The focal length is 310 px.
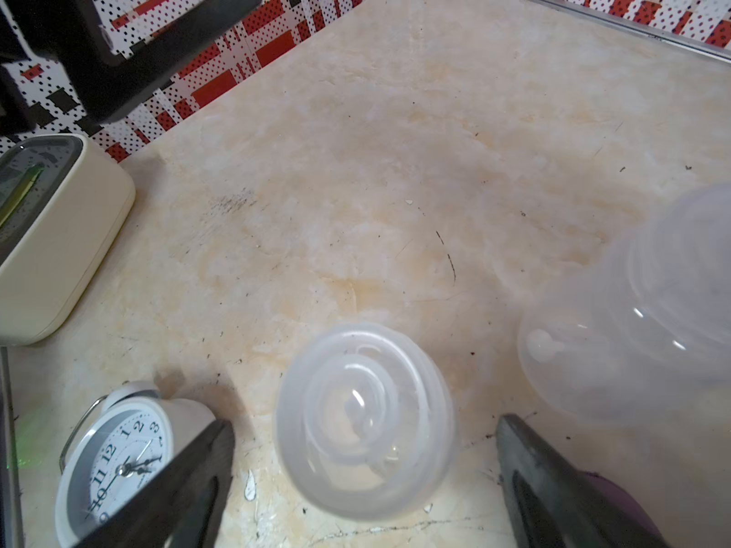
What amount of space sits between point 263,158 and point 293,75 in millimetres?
145

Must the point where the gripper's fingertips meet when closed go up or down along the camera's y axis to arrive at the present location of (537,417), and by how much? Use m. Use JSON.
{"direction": "down", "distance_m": 0.038}

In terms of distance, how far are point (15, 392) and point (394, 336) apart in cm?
37.9

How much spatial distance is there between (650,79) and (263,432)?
18.78 inches

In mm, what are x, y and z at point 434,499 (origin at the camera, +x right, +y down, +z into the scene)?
(42, 130, 192)

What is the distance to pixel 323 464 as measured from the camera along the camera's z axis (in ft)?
0.285

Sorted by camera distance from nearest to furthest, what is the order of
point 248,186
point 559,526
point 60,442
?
point 559,526 → point 60,442 → point 248,186

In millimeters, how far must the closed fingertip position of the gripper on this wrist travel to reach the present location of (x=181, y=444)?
152

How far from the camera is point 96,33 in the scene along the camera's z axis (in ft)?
0.353

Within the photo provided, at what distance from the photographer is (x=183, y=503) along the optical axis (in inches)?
2.90

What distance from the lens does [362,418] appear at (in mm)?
88

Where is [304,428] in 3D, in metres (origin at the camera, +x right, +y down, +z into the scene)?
(-0.018, 0.042, 0.089)

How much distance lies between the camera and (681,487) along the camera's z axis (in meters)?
0.179

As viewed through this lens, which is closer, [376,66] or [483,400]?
[483,400]

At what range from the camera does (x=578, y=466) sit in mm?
190

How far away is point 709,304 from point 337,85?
1.322 feet

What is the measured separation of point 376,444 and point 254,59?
557mm

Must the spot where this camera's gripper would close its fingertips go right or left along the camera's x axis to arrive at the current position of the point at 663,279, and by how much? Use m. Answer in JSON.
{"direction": "right", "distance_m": 0.100}

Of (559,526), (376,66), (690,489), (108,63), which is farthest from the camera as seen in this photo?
(376,66)

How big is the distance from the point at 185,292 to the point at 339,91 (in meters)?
0.287

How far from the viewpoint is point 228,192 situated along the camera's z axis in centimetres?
33.9

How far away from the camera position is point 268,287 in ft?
0.908

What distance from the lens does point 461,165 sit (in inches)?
12.00

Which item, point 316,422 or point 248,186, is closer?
point 316,422

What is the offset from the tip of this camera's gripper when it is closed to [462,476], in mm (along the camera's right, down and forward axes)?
(61, 69, 99)

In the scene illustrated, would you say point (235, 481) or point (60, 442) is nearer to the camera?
point (235, 481)

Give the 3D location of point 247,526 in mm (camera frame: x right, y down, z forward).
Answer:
(-77, 153, 201)
